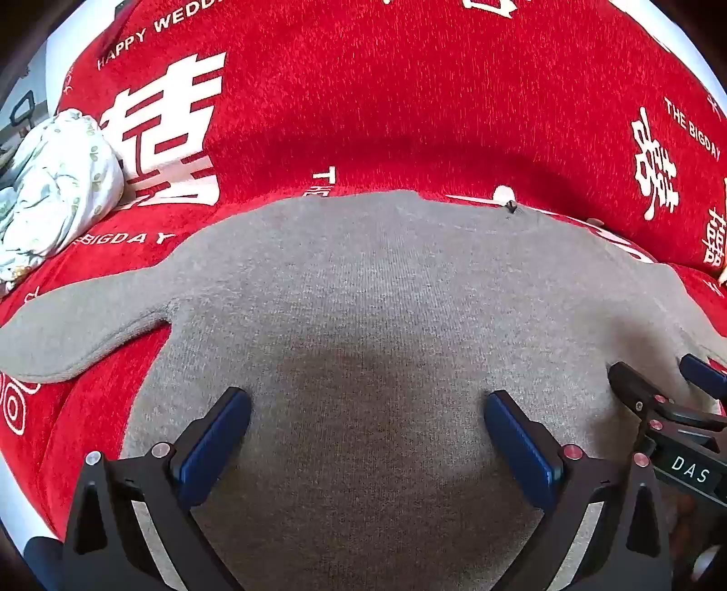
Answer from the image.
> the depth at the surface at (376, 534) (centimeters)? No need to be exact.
7 cm.
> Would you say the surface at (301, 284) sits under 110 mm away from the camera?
No.
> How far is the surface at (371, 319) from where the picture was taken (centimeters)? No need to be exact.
14 cm.
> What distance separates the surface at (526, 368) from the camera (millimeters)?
118 mm.
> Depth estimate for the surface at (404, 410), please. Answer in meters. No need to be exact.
0.11 m.
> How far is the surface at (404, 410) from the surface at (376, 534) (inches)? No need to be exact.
2 in.
